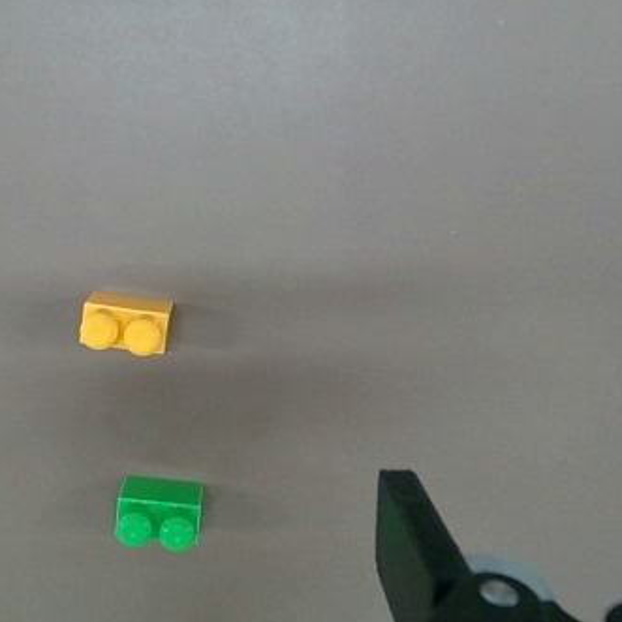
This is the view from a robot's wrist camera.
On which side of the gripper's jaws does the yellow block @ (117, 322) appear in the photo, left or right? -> left
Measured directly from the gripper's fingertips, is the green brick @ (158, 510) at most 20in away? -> yes
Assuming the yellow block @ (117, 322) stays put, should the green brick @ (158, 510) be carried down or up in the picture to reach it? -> up
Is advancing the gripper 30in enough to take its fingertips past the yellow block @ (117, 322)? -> yes
